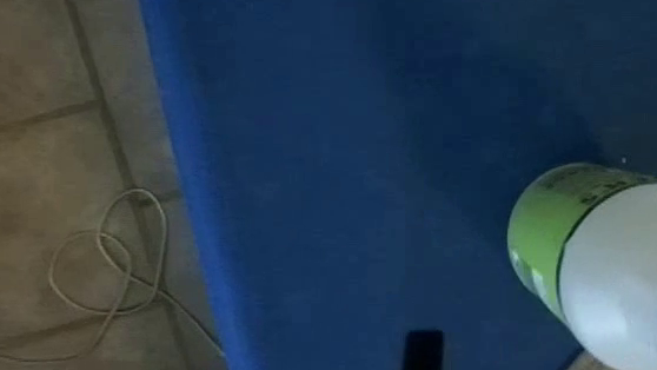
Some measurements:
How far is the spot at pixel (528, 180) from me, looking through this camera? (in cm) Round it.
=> Seen from the camera, the spot at pixel (528, 180) lies at a depth of 40 cm.
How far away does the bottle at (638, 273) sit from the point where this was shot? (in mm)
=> The camera sees the bottle at (638, 273) at a depth of 254 mm.
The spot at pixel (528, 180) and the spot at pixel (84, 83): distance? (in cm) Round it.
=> The real-world distance between the spot at pixel (528, 180) and the spot at pixel (84, 83) is approximately 100 cm.
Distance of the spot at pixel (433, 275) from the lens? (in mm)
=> Looking through the camera, the spot at pixel (433, 275) is about 407 mm away.
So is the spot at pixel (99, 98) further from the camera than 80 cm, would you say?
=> yep
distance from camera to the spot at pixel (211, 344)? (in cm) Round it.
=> The camera sees the spot at pixel (211, 344) at a depth of 130 cm.
